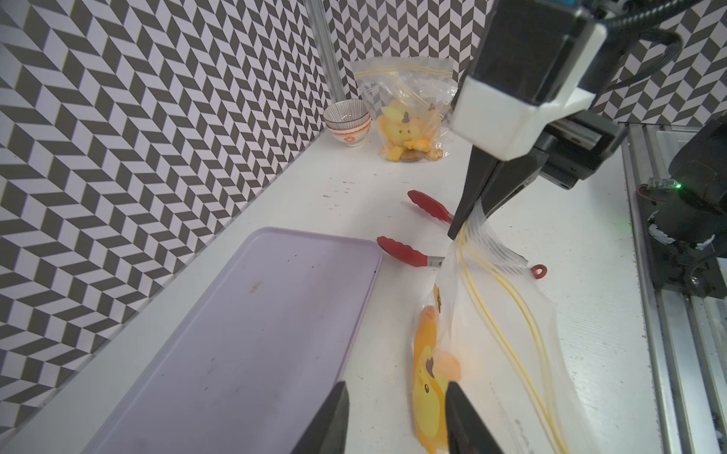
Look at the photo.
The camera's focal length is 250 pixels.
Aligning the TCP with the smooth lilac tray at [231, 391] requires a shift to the left.
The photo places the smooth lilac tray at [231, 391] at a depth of 12.5 in.
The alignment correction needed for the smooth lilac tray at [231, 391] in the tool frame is 7.2 in to the left and 8.5 in down.
